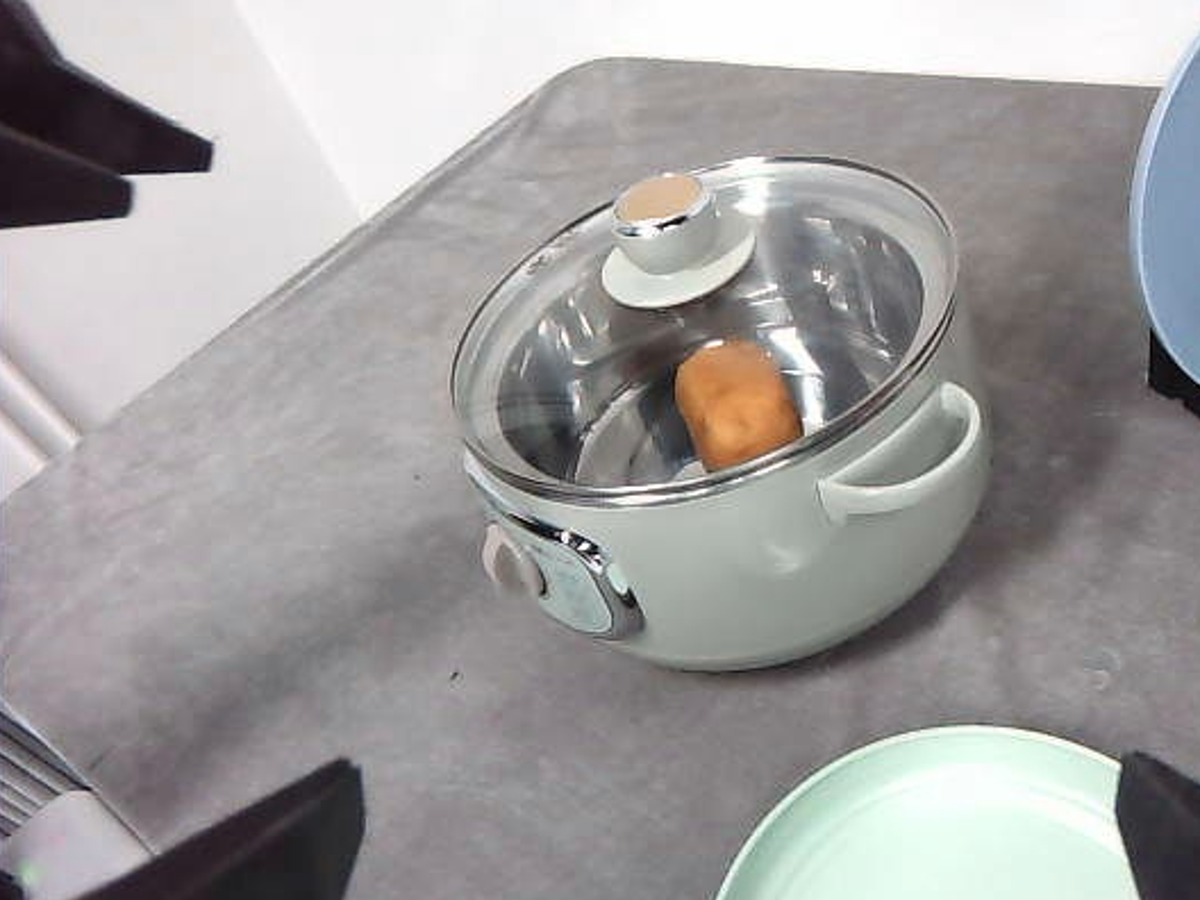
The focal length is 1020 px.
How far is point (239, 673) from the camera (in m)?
0.595
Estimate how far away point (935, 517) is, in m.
0.429
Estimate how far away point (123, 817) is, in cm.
54.6
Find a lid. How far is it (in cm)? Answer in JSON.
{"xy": [814, 260], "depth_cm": 53.2}
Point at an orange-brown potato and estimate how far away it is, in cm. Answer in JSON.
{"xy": [732, 396], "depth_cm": 48.7}
